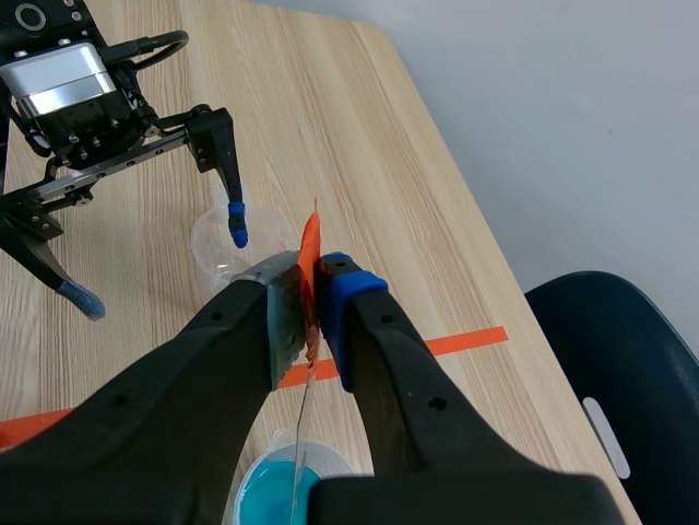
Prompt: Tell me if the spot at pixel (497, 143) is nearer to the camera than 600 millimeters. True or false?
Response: false

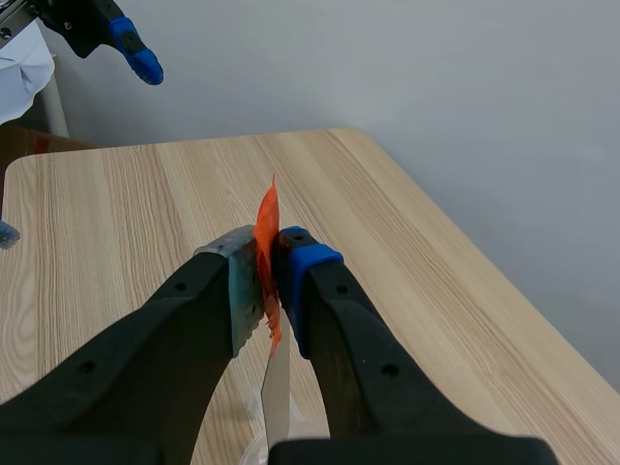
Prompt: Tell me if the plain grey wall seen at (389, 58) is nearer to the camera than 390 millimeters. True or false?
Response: false

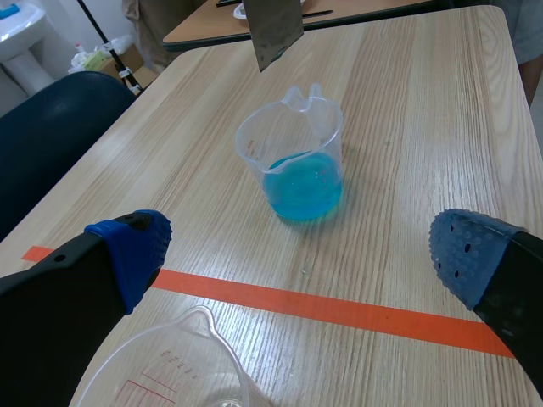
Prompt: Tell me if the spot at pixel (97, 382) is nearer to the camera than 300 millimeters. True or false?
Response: true

